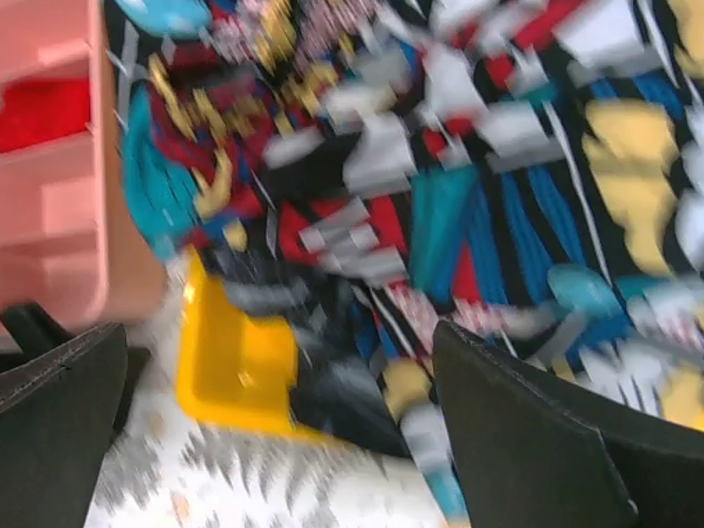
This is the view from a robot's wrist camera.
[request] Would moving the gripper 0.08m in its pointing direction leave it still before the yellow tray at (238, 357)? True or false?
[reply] true
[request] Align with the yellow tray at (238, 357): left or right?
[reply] left
